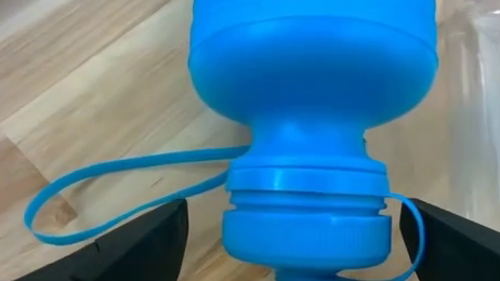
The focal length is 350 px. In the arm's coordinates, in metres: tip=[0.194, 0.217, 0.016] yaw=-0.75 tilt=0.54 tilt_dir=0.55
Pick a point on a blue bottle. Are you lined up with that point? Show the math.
Blue bottle: pixel (313, 93)
Going straight down, the gripper lands at: (298, 211)
Offset right in the image: about -0.005 m (measured parallel to the ground, though from here the point appears right of the landing spot)
Offset up in the image: about 0.026 m
Image right, in the arm's axes = (cos(yaw), sin(yaw)) = (cos(-0.75), sin(-0.75)) = (0.732, -0.682)
Image up, in the arm's axes = (-sin(yaw), cos(yaw)) = (0.682, 0.732)
Move = offset right * image right + offset up * image up = -0.005 * (0.732, -0.682) + 0.026 * (0.682, 0.732) = (0.014, 0.022) m
New position = tip + move = (0.194, 0.217) + (0.014, 0.022) = (0.208, 0.239) m
Distance to move = sqrt(0.014^2 + 0.022^2) = 0.026 m
Lined up (within 0.02 m)? 0.026 >= 0.02, so no
